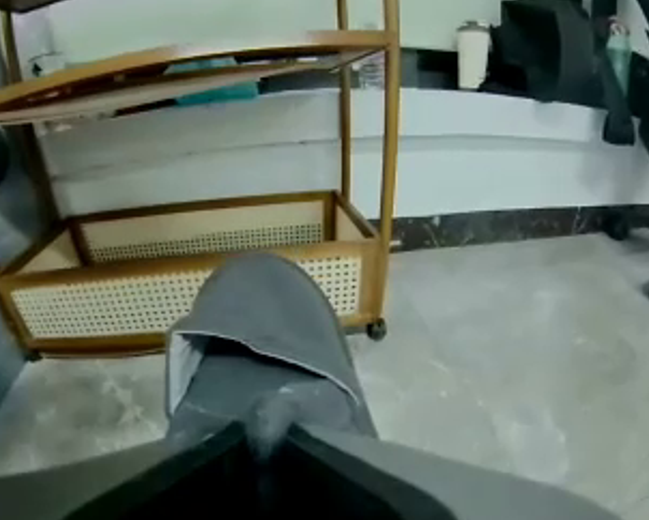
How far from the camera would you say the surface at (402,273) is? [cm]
76 centimeters
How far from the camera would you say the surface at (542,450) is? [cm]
37 centimeters
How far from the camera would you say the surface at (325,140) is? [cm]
66 centimeters
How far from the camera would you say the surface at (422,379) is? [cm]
49 centimeters
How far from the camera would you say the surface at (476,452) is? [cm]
38 centimeters
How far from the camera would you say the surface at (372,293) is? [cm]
51 centimeters
